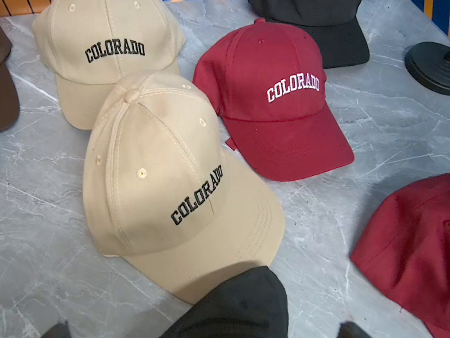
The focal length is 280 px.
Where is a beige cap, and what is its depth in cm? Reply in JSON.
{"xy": [106, 29], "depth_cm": 35.3}
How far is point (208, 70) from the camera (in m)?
0.37
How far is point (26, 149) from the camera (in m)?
0.35
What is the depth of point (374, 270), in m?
0.31
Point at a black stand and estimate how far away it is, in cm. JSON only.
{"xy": [437, 65], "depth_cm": 47.4}
